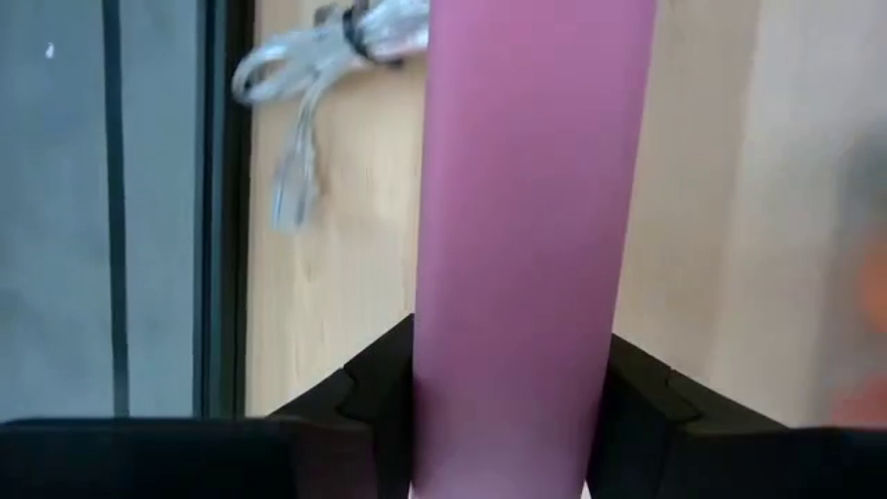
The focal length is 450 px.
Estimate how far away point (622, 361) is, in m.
0.078
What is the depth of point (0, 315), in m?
1.665
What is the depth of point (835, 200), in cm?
16.9
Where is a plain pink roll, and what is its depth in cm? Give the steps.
Position in the image: (534, 208)
Opposite edges: (418, 243), (622, 253)
Size in the image = sqrt((622 - 418)**2 + (253 - 243)**2) = 204 px
Real size ~ 3.0 cm
Depth = focal length * real size / size in the image = 450 * 3.0 / 204 = 6.6 cm
